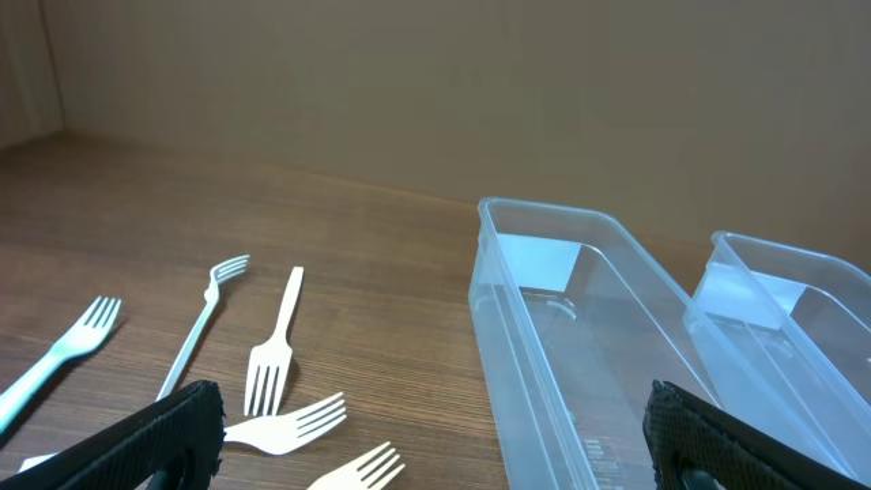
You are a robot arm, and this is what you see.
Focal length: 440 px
> Would panning the wrist camera slightly left bring the long fork seen at [83, 339] nearer the image centre?
Yes
> Seen from the camera, to align the gripper with the long fork seen at [83, 339], should I move the long fork seen at [83, 339] right or left?
Right
> Which way should the camera pan to push the pale utensil seen at [270, 354] further from the centre of the view, right or left?
Right
